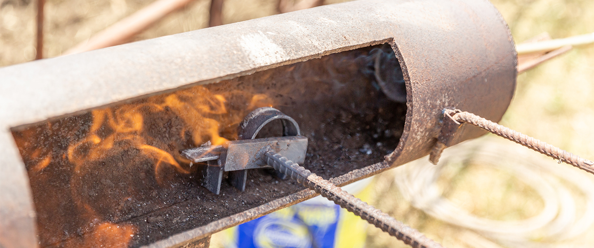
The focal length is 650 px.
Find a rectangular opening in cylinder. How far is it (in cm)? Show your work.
Pixel: (151, 133)
Opposite edges: (32, 196), (404, 89)
Apparent size = √((404 - 32)² + (196 - 89)²) = 387 px
Actual size ≈ 36.0 cm
Distance from the camera = focal length × actual size / apparent size = 650 × 36.0 / 387 = 60.5 cm
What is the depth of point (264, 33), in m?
0.509
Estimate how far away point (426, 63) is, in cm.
55.4
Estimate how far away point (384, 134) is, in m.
0.692
